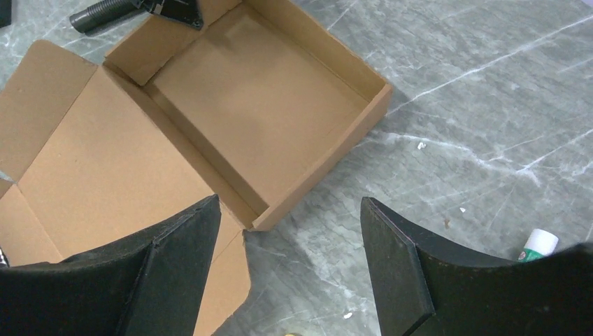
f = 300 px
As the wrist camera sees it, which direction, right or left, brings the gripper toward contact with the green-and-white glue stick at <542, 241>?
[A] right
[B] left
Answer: [A] right
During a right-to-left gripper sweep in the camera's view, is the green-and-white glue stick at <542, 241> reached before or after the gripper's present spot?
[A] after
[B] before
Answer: [B] before
